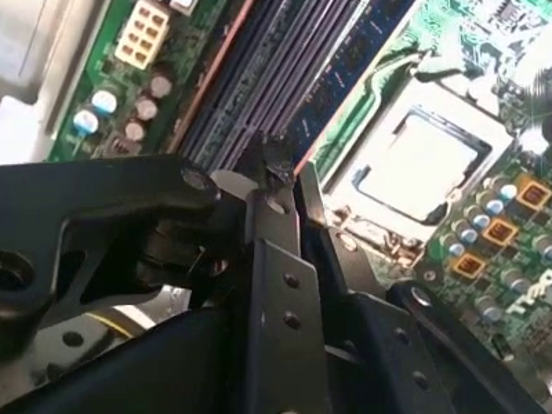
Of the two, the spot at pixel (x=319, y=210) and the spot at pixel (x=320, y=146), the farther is the spot at pixel (x=320, y=146).
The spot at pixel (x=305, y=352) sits 8 cm from the camera.
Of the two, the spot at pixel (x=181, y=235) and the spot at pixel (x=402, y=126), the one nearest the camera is the spot at pixel (x=181, y=235).
